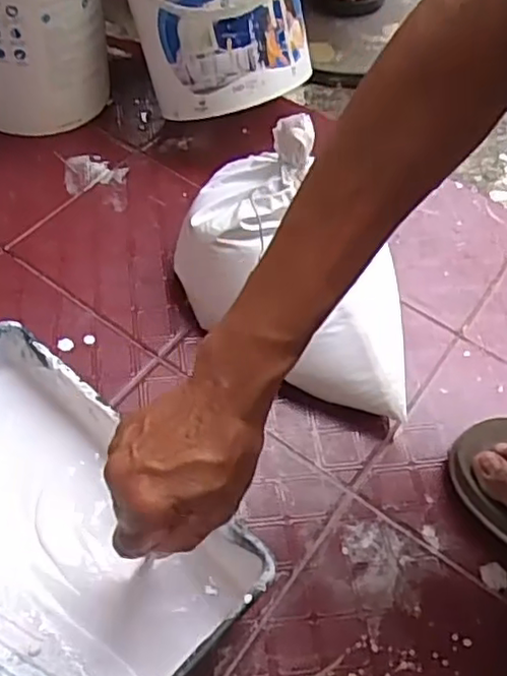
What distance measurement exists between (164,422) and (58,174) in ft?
1.519

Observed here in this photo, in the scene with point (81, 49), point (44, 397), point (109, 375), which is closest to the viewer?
point (44, 397)

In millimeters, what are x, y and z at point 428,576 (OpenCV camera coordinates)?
(129, 178, 501)

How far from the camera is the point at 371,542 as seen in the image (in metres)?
0.511

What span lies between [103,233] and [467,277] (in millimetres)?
375

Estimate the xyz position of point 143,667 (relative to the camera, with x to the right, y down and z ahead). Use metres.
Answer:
(-0.069, 0.205, 0.402)

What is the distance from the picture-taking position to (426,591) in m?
0.495

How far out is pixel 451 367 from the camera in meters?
0.617

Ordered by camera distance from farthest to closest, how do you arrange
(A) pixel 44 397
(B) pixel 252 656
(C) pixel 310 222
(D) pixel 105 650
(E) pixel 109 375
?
(E) pixel 109 375 → (A) pixel 44 397 → (B) pixel 252 656 → (D) pixel 105 650 → (C) pixel 310 222

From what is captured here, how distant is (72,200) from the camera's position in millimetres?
684

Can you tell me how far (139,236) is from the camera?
666 mm

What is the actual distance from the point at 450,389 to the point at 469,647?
8.48 inches

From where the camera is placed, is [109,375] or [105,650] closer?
[105,650]

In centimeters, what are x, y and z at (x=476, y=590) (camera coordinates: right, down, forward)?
(16.4, 18.7, 50.1)

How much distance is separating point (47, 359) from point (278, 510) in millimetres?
214

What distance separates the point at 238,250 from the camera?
0.552m

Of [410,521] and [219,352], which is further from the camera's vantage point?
[410,521]

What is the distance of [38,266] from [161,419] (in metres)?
0.349

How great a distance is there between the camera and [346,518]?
51.9 cm

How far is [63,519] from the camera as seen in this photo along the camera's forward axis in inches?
17.80

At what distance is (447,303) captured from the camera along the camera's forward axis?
663 millimetres

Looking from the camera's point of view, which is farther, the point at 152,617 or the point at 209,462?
the point at 152,617

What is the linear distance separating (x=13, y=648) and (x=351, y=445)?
0.988ft
